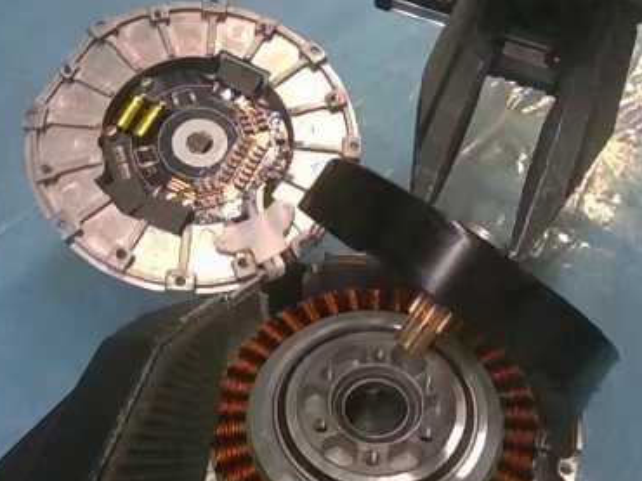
How far does the camera sit from the surface at x=339, y=169, in inches? Format: JSON
Answer:
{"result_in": 6.0}
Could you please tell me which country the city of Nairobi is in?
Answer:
Nairobi is in Kenya.
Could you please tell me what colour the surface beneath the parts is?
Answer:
Blue
Next: the surface at x=198, y=197 or the surface at x=559, y=384, which is closer to the camera? Format: JSON
Answer:
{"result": "surface at x=559, y=384"}
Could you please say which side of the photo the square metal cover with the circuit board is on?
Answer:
It's on the left, but the cover is round.
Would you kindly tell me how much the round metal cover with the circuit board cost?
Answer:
I'm afraid the photo can't tell me what it cost.
Depth to the surface at x=523, y=141, please. (Unit: inches) Format: JSON
Answer:
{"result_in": 11.2}
Figure out whether the surface at x=412, y=209 or the motor housing near x=366, y=414 is nearer the camera. Format: JSON
Answer:
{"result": "surface at x=412, y=209"}
